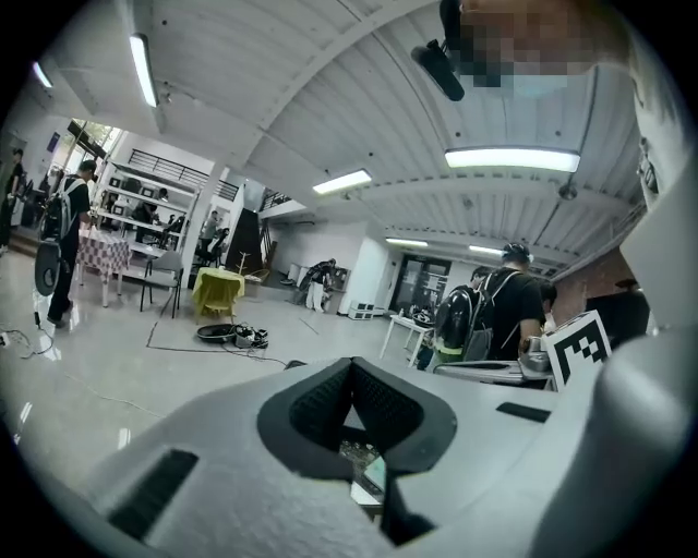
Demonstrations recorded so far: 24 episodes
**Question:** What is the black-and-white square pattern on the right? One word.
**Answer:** Marker

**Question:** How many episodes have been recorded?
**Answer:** 24 episodes have been recorded so far.

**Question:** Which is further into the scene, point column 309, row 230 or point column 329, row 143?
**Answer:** Point column 309, row 230 is farther.

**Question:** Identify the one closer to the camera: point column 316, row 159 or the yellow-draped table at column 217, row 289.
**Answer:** I'd say the yellow-draped table at column 217, row 289.

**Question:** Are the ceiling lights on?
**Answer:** Yes, the ceiling lights are on.

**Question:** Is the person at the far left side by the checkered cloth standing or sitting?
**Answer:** The person is standing.

